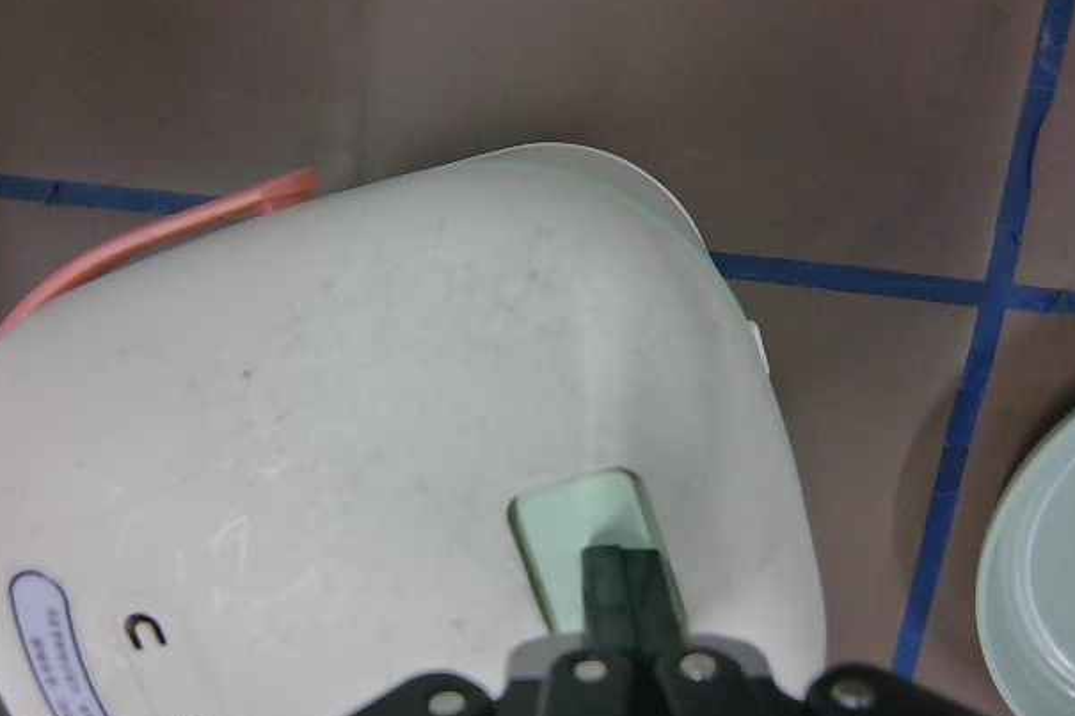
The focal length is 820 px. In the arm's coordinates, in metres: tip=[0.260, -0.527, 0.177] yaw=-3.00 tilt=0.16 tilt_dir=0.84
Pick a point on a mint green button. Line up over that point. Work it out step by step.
Mint green button: at (565, 539)
Where the gripper would land: (644, 361)
Gap right in the picture ≈ -0.010 m
Gap up in the picture ≈ 0.015 m (measured in the arm's xy plane; from this camera angle, the point appears below the landing spot)
Picture right, in the arm's axes = (cos(yaw), sin(yaw)) = (cos(-3.00), sin(-3.00)) = (-0.990, -0.141)
Picture up, in the arm's axes = (-sin(yaw), cos(yaw)) = (0.141, -0.990)
Move = gap right × picture right + gap up × picture up = -0.010 × (-0.990, -0.141) + 0.015 × (0.141, -0.990) = (0.012, -0.013) m
Target = tip + move = (0.260, -0.527) + (0.012, -0.013) = (0.272, -0.540) m
Distance to move = √(0.012² + (-0.013)²) = 0.018 m
Lined up before the move (within 0.02 m)? 0.018 < 0.02, so yes
